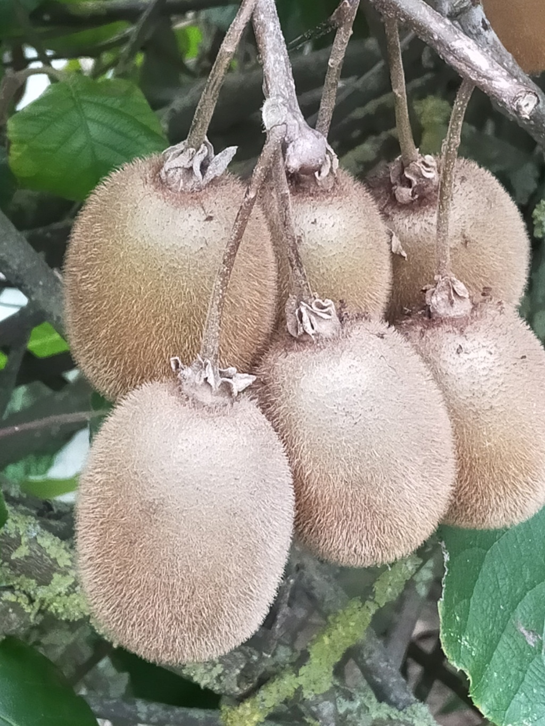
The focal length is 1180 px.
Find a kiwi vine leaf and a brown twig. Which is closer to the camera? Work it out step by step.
Kiwi vine leaf: at (81, 134), depth ≈ 40.2 cm
Brown twig: at (449, 176), depth ≈ 30.0 cm
Depths: 30.0 < 40.2
Closer: brown twig
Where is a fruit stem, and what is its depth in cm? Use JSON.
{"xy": [232, 248], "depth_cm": 26.2}
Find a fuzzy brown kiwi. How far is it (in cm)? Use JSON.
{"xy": [183, 523], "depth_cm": 26.1}
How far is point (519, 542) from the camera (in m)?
0.399
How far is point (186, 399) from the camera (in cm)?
27.3
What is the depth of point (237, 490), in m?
0.265
